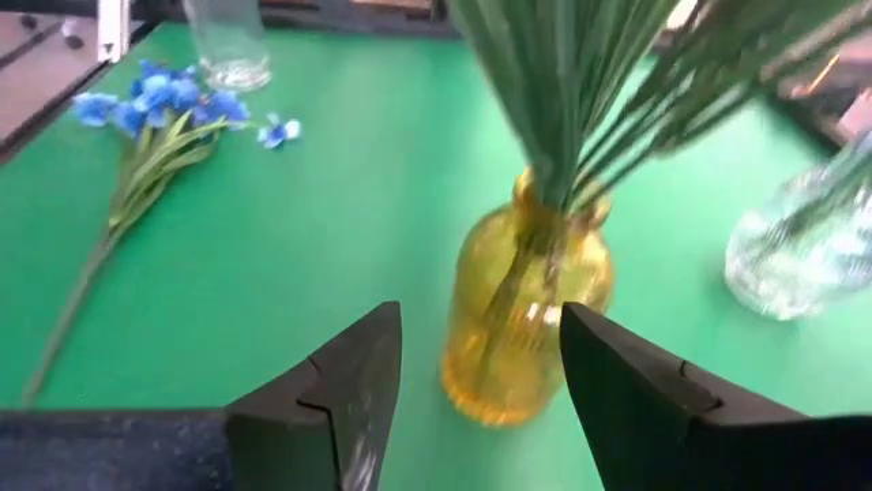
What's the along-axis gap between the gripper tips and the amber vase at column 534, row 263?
roughly 5.6 centimeters

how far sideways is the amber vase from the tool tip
2.4 centimeters to the right

